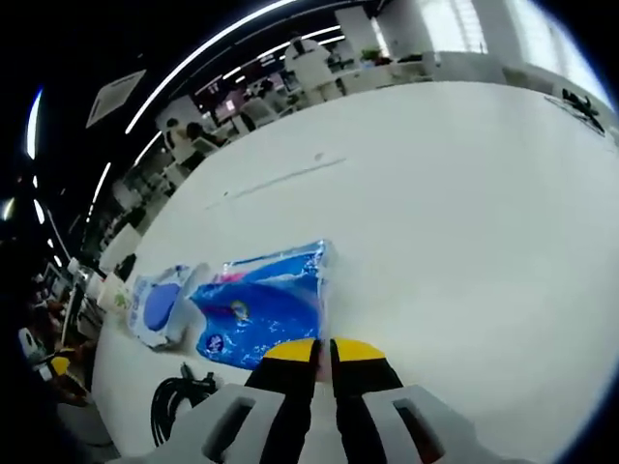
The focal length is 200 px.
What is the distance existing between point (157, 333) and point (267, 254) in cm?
19.4

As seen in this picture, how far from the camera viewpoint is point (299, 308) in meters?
0.135

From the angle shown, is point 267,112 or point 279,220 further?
point 267,112

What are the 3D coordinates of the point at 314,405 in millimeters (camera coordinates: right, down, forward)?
(-2, 105, 100)

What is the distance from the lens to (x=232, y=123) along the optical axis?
2.797 meters

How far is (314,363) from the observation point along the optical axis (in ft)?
0.264

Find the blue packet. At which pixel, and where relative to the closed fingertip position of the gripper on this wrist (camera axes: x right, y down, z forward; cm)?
[261,304], offset (-5.4, -0.7, 1.7)

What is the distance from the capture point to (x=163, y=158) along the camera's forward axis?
10.243ft

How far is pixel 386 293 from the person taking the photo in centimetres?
13.6

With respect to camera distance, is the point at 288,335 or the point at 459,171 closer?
the point at 288,335

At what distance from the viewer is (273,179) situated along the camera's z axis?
334mm

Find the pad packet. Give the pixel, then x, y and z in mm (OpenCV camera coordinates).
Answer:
(161,304), at (-216, 88, 210)

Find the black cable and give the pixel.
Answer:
[179, 398]

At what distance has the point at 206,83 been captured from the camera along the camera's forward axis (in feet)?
7.343

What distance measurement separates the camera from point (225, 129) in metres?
2.852

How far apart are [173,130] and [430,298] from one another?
137.16 inches

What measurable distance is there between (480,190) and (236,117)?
11.780 feet

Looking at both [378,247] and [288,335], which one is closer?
[288,335]

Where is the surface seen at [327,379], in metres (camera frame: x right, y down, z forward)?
(0.006, 0.089, 0.110)

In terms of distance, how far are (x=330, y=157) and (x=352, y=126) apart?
5.57 inches
